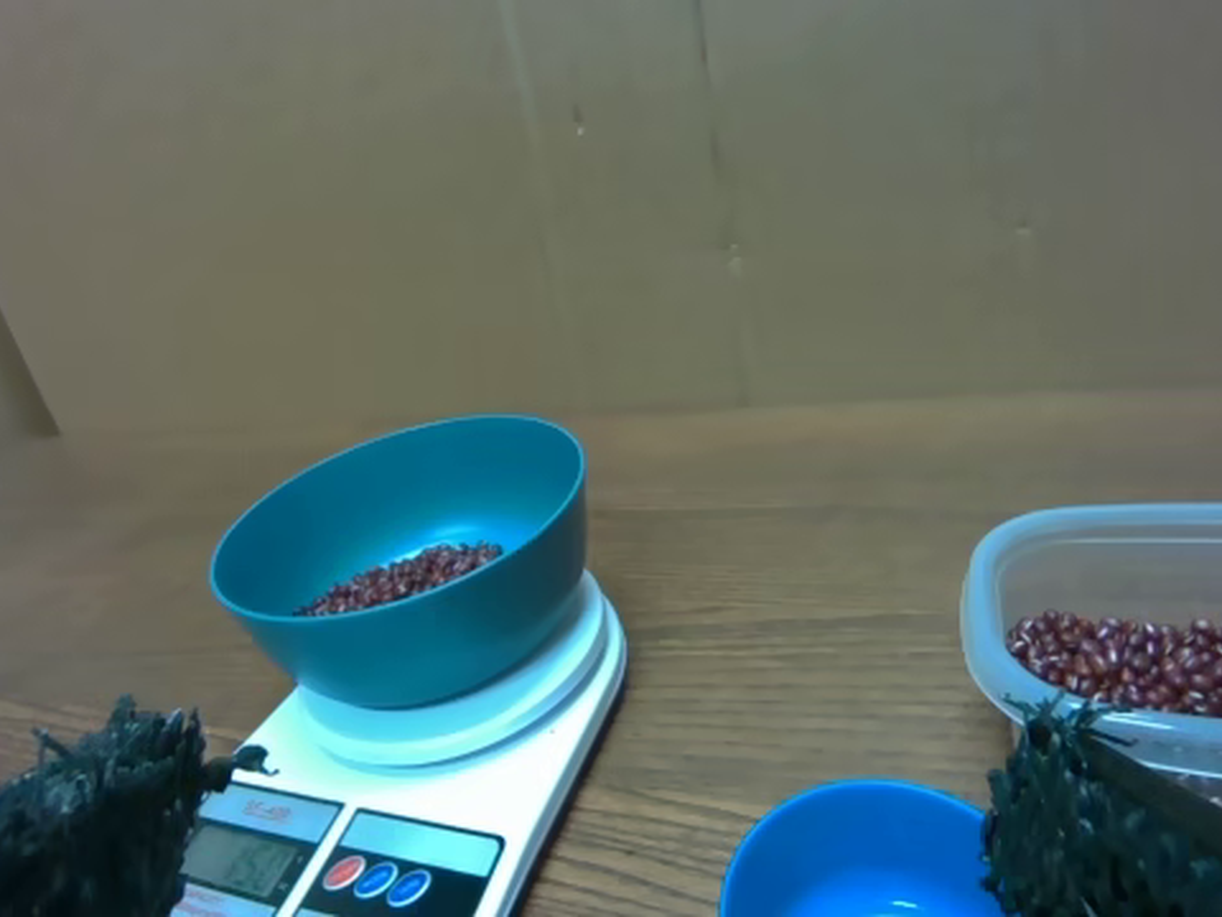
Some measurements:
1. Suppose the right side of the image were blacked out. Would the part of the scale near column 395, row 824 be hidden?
No
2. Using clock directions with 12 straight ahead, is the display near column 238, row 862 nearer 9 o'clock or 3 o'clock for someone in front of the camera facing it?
3 o'clock
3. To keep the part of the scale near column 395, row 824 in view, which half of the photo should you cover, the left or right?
Right
